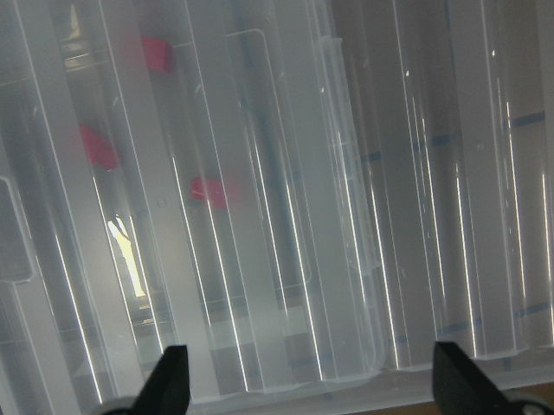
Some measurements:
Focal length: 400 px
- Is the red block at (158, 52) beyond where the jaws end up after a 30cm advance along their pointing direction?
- No.
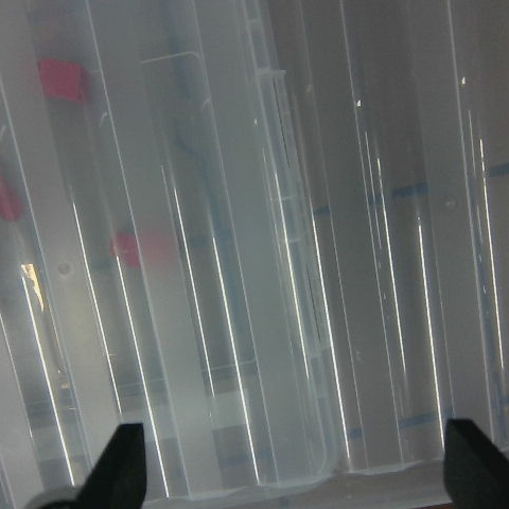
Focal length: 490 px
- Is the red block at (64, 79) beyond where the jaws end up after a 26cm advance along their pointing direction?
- No.
